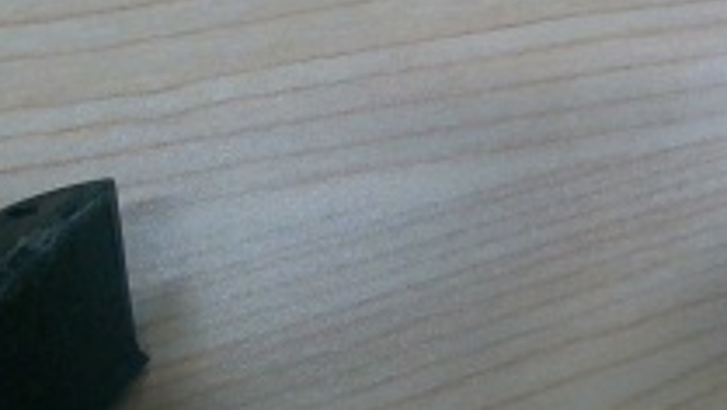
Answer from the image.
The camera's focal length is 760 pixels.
### Give me the range from the camera to the spot at 259,314. In cm, please. Leave out the unit.
10.1

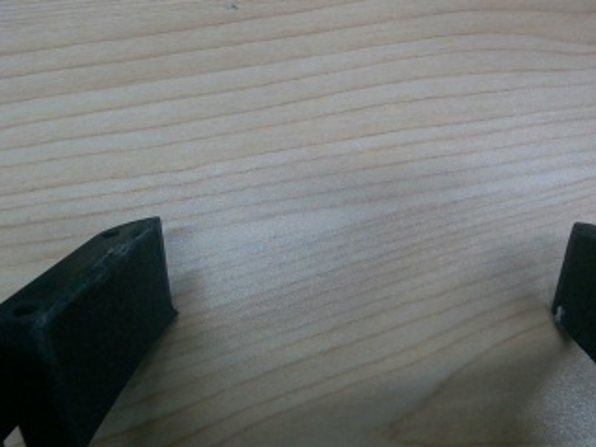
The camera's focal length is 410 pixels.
### Give me the range from the camera to the spot at 311,302. In cm, please. Leave out the unit.
9.8

